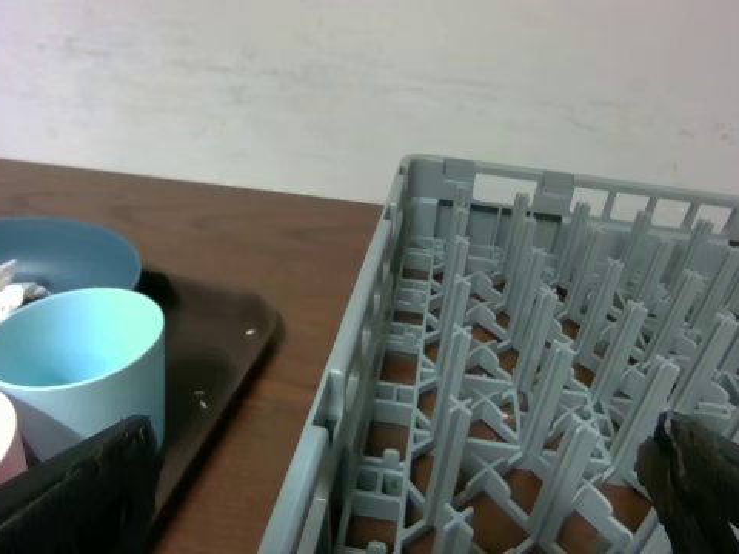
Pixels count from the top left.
The z-distance from the camera to the point at (575,134) is 55.3 cm.
The point at (445,231) is at a depth of 51.4 cm.
The camera is separated from the point at (200,496) by 27.1 cm.
